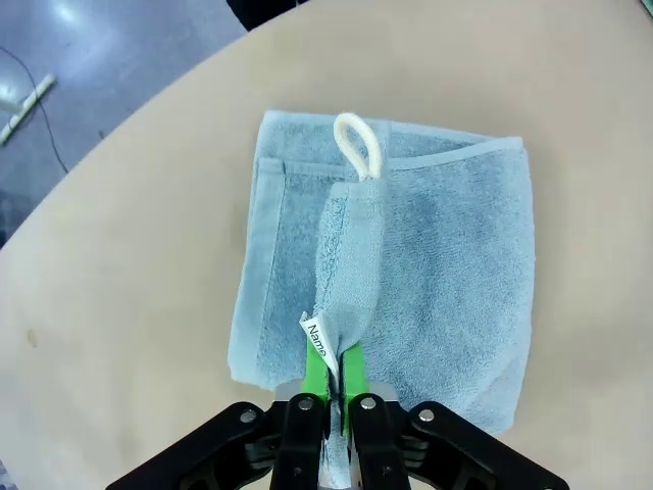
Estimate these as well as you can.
**Question:** In the actual world, the surface at 234,164 is how far from the surface at 106,336?
(1) 17.8 cm (2) 5.6 cm (3) 10.0 cm
**Answer:** (1) 17.8 cm

**Question:** What distance separates the surface at 234,164 from the camera?
(1) 62.0 cm (2) 38.5 cm (3) 23.9 cm (4) 14.8 cm
**Answer:** (3) 23.9 cm

**Question:** Tell me how much more distant the surface at 136,304 is than the surface at 512,245.
(1) 5.5 cm (2) 57.0 cm (3) 26.2 cm (4) 12.0 cm
**Answer:** (1) 5.5 cm

**Question:** distance the surface at 512,245 and the surface at 278,142
(1) 3.7 cm (2) 7.6 cm (3) 33.2 cm (4) 15.9 cm
**Answer:** (4) 15.9 cm

**Question:** The surface at 106,336 is it farther from camera than the surface at 278,142?
(1) Yes (2) No
**Answer:** (1) Yes

